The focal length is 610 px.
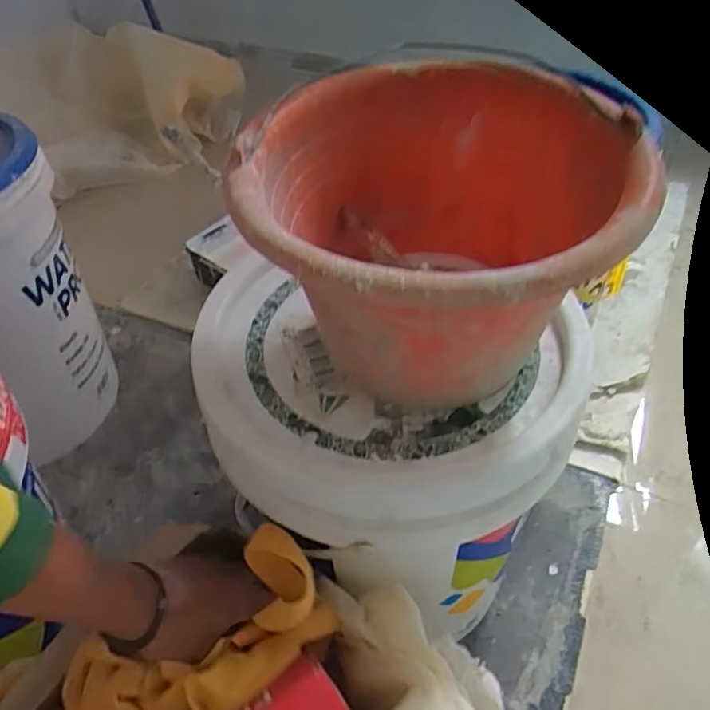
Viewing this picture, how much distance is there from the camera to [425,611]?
1.744 feet

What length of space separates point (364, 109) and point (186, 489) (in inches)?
21.11

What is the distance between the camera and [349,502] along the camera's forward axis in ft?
1.27

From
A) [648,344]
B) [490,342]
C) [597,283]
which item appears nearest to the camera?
[490,342]

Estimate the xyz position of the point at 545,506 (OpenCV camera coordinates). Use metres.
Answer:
(0.235, 0.187, 0.757)

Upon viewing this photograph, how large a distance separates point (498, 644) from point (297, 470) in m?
0.38

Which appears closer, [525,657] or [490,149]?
[490,149]

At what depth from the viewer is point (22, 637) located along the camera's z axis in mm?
503

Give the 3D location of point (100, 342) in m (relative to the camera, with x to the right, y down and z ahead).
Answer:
(-0.365, -0.018, 0.879)

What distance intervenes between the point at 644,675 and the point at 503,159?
53.0cm

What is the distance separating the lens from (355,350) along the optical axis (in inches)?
15.97

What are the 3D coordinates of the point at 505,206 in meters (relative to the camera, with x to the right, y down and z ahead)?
(0.124, -0.123, 0.505)

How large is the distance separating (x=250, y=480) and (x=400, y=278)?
0.20 m

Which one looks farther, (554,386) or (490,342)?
(554,386)

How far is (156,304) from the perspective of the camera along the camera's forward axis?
3.451 feet

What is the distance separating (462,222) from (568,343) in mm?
141

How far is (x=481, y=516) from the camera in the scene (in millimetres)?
403

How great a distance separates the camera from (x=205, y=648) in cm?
42.0

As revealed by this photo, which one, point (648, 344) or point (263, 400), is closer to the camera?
point (263, 400)

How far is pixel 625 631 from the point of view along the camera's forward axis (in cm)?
65.4

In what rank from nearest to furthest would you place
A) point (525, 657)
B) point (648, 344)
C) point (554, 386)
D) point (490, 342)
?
point (490, 342) → point (554, 386) → point (525, 657) → point (648, 344)

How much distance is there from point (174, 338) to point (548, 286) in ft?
2.68

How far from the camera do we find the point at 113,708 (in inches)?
15.74
